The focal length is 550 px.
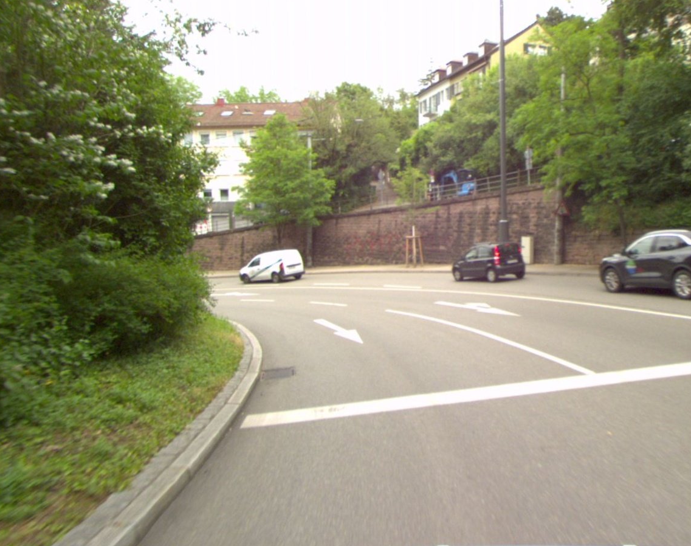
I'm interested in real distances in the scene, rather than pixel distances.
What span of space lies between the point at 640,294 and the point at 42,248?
43.5ft

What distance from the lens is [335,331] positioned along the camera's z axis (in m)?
13.5

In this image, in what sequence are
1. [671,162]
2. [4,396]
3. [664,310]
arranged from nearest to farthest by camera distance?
[4,396] < [664,310] < [671,162]

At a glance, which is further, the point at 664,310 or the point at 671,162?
the point at 671,162

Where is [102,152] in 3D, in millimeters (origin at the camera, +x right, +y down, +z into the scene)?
(-3808, -1957, 9907)

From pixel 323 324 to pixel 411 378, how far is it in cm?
759

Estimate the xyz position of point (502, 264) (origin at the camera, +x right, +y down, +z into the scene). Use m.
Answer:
(6.03, -0.32, 20.00)

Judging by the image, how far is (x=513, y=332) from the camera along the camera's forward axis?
34.5 ft

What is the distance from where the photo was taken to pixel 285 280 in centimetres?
3502

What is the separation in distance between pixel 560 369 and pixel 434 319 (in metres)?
6.59

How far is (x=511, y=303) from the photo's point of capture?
15173 mm

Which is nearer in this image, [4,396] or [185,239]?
[4,396]

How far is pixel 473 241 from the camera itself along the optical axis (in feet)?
102

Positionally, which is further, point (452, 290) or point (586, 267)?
point (586, 267)

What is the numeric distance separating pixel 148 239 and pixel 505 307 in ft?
29.2

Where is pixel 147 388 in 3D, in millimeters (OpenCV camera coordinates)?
(-2294, 1411, 7289)

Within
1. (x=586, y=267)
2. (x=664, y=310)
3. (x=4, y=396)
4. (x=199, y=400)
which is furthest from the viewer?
(x=586, y=267)

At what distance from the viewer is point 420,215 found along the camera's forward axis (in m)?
31.9

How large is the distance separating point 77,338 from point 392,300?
44.0 ft

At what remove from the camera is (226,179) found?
198 ft

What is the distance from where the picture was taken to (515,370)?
7.46 meters

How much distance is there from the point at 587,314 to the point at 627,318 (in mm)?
1210

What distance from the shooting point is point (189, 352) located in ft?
31.6
